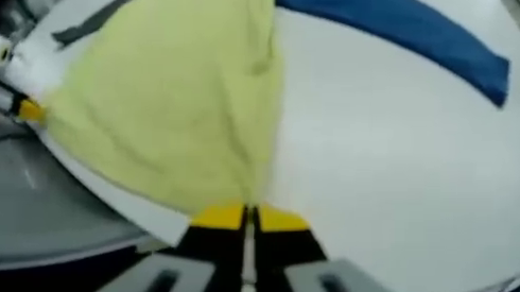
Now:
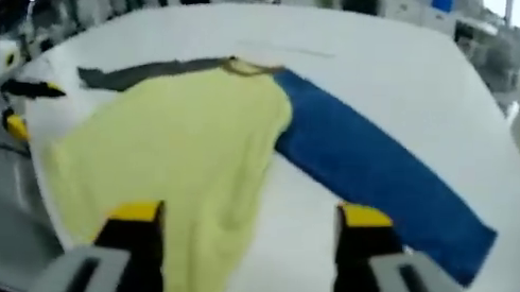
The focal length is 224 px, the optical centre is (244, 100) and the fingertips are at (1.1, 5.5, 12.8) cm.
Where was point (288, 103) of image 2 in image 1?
out of view
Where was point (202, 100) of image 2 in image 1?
out of view
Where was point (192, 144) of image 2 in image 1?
[191, 29]
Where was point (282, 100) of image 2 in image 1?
out of view
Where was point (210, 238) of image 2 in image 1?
[243, 91]
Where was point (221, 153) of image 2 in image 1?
[223, 23]
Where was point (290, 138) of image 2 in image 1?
out of view
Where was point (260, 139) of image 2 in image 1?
[258, 2]
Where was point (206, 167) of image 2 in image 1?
[213, 38]
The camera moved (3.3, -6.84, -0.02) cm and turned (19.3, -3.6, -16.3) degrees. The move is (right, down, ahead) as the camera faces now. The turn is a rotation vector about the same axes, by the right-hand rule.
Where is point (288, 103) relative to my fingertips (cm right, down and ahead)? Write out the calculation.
In image 1: out of view, so can't triangulate
Estimated depth ≈ 31.7 cm
Right of the camera = (x − centre x) × depth ÷ focal length = (288 − 244) × 31.7 ÷ 224 = 6.2 cm
Down from the camera = (y − centre y) × depth ÷ focal length = (103 − 100) × 31.7 ÷ 224 = 0.4 cm
From the fingertips = (right, down, depth) − fingertips = (6.2, 0.4, 31.7) − (1.1, 5.5, 12.8) = (5.1, -5.1, 18.9) cm
Between the fingers? no
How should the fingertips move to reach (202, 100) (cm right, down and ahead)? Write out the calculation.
In image 1: out of view, so can't triangulate
Estimated depth ≈ 36.4 cm
Right of the camera ≈ -7.1 cm
Down from the camera ≈ 0.0 cm
From the fingertips = (right, down, depth) − fingertips = (-7.1, 0.0, 36.4) − (1.1, 5.5, 12.8) = (-8.2, -5.5, 23.6) cm
Between the fingers? no
